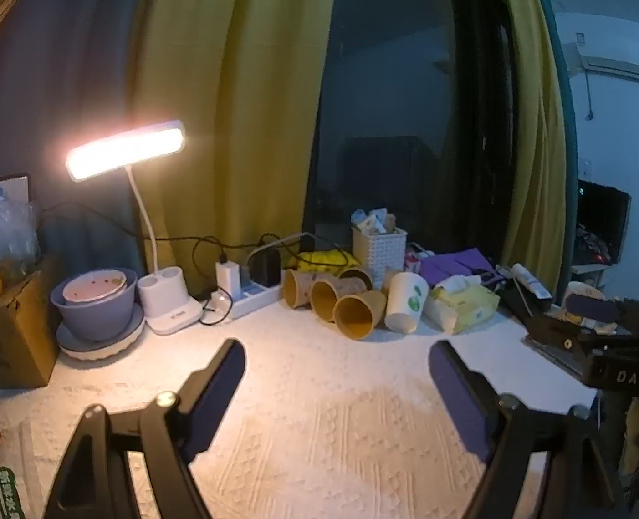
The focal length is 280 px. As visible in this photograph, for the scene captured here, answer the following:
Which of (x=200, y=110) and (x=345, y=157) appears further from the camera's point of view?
(x=345, y=157)

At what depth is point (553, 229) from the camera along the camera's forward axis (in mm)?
841

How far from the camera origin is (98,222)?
0.380m

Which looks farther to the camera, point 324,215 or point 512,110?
point 512,110

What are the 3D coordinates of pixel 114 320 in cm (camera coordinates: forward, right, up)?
(33.0, -31.2, -8.7)

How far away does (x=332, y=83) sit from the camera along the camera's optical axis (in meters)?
0.704

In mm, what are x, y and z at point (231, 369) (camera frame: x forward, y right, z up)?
(99, -35, -43)

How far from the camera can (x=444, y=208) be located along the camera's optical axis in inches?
43.49

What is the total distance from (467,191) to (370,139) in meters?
0.543

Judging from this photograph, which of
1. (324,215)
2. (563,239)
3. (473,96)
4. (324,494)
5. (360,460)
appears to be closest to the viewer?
(324,494)

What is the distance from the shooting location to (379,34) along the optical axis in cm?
72.6

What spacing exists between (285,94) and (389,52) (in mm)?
627

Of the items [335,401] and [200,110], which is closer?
[335,401]

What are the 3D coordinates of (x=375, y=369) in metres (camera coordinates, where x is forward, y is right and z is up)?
(0.350, 0.074, -0.148)

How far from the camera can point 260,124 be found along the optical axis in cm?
44.6

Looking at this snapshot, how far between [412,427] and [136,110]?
561 mm

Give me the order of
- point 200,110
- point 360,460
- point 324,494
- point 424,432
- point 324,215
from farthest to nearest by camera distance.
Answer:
point 324,215 → point 200,110 → point 424,432 → point 360,460 → point 324,494

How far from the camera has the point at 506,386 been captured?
28.9 centimetres

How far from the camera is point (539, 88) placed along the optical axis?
0.709 m

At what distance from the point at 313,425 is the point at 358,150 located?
0.734 meters

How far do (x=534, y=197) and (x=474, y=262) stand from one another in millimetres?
577

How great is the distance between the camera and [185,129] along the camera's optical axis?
39.6 cm

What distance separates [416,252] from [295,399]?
52.8 centimetres
